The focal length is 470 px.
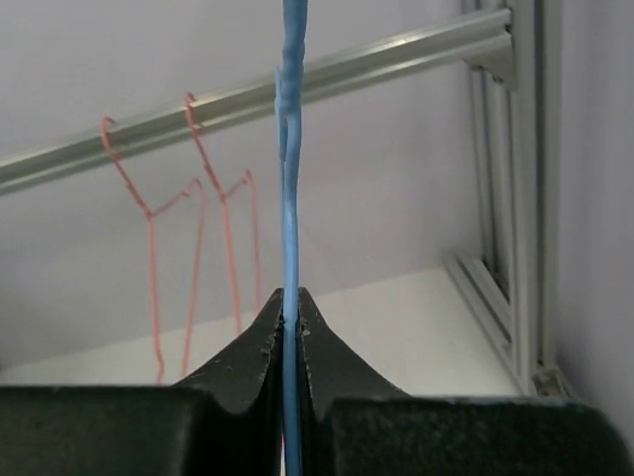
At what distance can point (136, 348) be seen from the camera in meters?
0.959

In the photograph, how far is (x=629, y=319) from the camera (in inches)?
19.22

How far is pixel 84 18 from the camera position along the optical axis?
2.129 feet

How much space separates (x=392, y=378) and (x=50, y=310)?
68.4 centimetres

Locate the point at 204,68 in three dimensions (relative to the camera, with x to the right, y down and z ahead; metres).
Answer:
(-0.171, -0.257, 0.700)

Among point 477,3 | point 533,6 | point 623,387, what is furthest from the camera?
point 477,3

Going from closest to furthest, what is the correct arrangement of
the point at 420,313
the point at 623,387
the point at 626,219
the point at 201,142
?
the point at 626,219 → the point at 623,387 → the point at 201,142 → the point at 420,313

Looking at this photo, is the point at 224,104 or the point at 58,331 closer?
the point at 224,104

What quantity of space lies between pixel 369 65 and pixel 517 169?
18.1 cm

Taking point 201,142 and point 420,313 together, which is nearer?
point 201,142

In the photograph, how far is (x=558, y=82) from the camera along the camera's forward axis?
412 millimetres

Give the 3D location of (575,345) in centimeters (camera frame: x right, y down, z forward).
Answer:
(33.4, 13.9, 62.0)

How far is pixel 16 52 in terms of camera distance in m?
0.665

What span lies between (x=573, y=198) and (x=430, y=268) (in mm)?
430

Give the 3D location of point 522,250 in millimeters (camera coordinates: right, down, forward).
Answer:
(220, 13, 514)

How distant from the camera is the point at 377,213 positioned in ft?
2.836

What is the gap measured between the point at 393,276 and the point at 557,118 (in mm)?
551

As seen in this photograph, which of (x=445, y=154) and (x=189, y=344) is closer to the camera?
(x=445, y=154)

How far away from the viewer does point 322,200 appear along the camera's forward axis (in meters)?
0.841

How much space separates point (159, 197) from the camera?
81.1 cm

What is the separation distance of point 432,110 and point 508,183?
31.2cm

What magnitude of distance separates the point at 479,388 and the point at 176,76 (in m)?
0.645

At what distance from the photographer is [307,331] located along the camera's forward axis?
10.6cm
